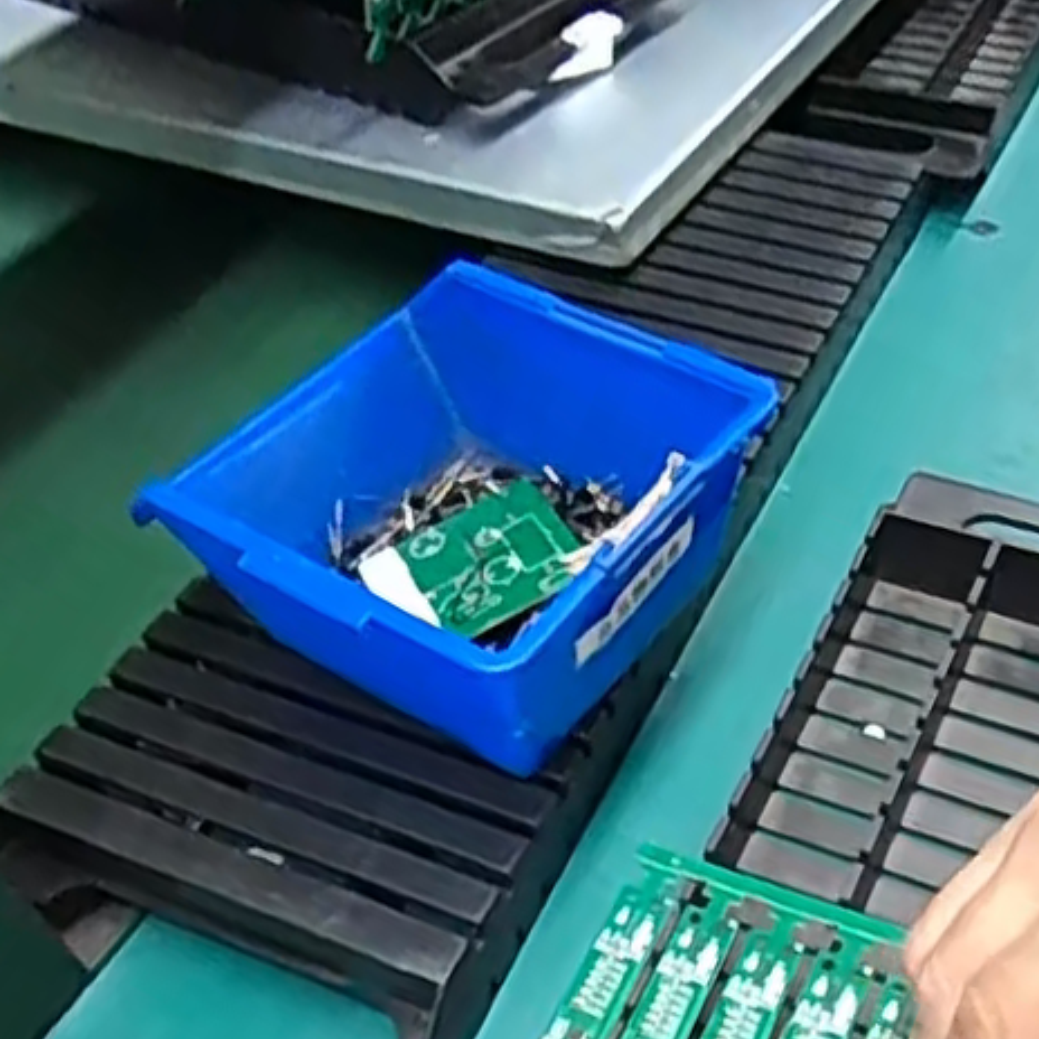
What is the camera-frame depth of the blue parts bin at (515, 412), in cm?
34.6
